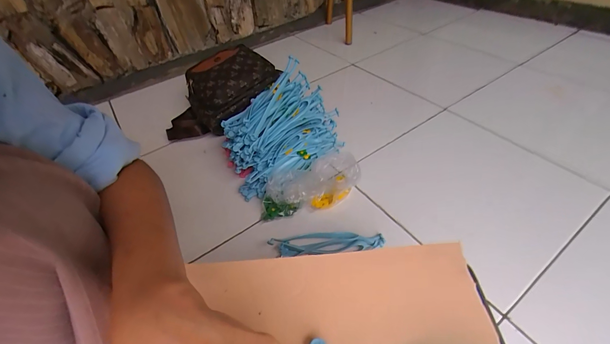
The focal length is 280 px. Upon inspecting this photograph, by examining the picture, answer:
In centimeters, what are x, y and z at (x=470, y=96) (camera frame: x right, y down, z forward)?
(49.2, -22.3, 83.6)

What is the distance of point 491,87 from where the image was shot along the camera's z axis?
0.85 metres

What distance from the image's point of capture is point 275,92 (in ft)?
2.00

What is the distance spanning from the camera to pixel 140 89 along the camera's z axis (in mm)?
974

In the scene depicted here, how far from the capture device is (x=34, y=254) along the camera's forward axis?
0.16 metres

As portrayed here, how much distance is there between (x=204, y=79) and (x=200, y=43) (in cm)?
35.6

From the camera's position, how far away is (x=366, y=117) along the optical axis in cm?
112.6

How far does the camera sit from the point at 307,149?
25.02 inches

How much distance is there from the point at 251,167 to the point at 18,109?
17.12 inches

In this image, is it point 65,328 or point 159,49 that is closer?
point 65,328

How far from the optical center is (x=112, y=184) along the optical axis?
0.25m

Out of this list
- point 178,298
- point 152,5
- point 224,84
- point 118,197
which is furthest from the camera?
point 152,5

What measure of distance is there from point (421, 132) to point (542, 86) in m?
0.49

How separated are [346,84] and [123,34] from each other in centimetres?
75.2

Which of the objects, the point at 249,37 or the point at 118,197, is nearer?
the point at 118,197

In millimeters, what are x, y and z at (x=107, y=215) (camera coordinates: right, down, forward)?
(-158, 35, 225)

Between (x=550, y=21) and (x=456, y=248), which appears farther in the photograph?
(x=550, y=21)

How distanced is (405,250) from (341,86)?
2.880 ft

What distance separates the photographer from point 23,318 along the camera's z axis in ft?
0.54

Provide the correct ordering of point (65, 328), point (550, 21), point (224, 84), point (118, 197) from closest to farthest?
point (65, 328)
point (118, 197)
point (224, 84)
point (550, 21)

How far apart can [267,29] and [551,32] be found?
103.7 centimetres

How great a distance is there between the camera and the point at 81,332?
179mm

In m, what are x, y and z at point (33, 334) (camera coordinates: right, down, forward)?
(-0.168, 0.101, 0.175)
